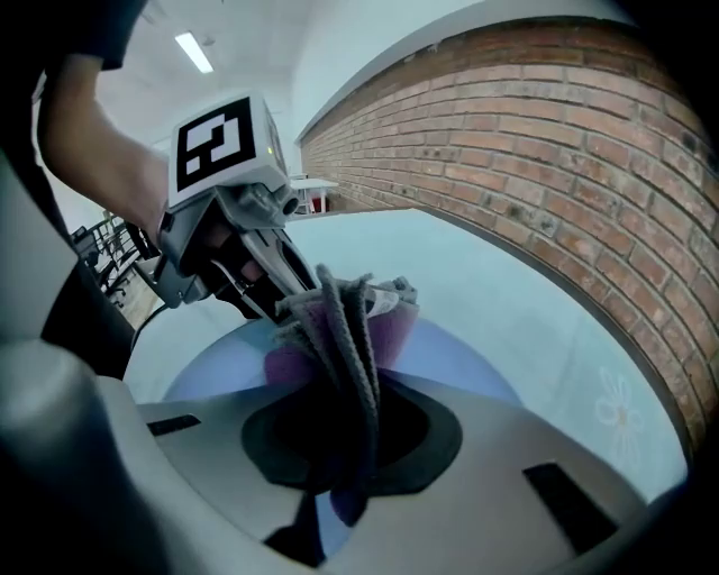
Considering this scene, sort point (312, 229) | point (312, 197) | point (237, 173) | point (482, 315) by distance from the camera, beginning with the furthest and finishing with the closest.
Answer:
point (312, 197) > point (312, 229) > point (482, 315) > point (237, 173)

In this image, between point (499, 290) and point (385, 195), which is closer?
point (499, 290)

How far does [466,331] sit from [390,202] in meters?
0.861

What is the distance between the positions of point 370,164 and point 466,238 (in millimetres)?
882

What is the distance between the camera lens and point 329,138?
141.7cm

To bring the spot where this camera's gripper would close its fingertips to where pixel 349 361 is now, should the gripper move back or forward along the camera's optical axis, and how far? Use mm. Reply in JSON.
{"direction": "back", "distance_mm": 29}

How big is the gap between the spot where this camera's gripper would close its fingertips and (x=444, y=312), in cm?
13.5

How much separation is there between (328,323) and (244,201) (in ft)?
0.279

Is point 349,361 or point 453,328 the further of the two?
point 453,328

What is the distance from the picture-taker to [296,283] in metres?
0.110

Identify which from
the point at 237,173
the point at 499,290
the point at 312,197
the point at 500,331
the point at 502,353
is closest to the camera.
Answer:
the point at 237,173

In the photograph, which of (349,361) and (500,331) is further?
(500,331)

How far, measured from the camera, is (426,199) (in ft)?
2.082

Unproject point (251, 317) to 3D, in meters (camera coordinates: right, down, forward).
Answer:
(-0.111, 0.034, 0.157)

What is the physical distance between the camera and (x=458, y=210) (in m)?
0.513

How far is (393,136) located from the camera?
67.3 cm

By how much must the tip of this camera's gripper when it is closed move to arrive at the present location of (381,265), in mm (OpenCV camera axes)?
(43, -83, 156)

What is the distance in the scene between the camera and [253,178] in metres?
0.078

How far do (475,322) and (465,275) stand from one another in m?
0.099

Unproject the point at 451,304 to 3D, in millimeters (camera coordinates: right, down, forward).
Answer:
(115, 25, 195)

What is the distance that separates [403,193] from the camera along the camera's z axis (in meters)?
0.746

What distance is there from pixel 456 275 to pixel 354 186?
1.231 m

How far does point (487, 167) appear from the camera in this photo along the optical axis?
0.372 m

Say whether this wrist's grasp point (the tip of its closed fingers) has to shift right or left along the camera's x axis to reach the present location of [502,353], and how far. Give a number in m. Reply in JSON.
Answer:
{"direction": "right", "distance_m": 0.157}

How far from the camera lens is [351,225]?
1.340ft

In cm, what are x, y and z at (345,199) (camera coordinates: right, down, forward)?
(-11.6, -77.3, 143.8)

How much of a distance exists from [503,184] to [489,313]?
1.421ft
